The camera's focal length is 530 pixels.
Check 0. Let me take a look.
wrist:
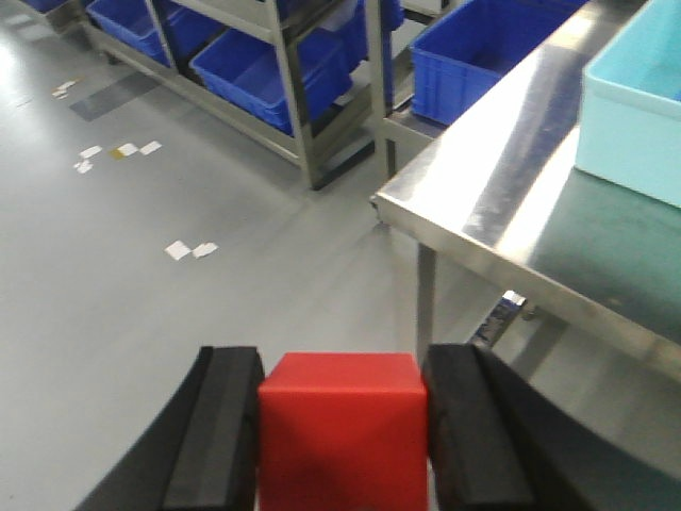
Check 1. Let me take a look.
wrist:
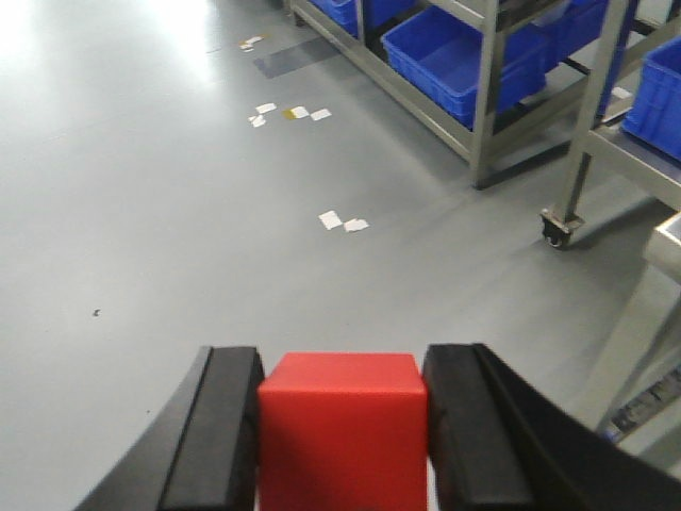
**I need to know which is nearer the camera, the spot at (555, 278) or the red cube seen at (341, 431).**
red cube seen at (341, 431)

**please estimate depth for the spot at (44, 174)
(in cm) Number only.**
175.4

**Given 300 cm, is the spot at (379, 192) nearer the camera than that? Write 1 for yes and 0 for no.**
1

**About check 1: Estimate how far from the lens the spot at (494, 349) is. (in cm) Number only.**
118.7

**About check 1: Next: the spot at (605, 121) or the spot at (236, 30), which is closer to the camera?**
spot at (605, 121)

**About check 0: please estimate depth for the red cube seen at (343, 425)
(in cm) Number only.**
10.4

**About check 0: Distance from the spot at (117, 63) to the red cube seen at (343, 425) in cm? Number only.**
237.0

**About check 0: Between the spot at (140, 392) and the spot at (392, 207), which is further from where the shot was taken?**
spot at (140, 392)

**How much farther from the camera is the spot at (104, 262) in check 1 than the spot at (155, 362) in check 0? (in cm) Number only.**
23.2

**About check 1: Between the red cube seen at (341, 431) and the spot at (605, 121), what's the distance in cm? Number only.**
118.4

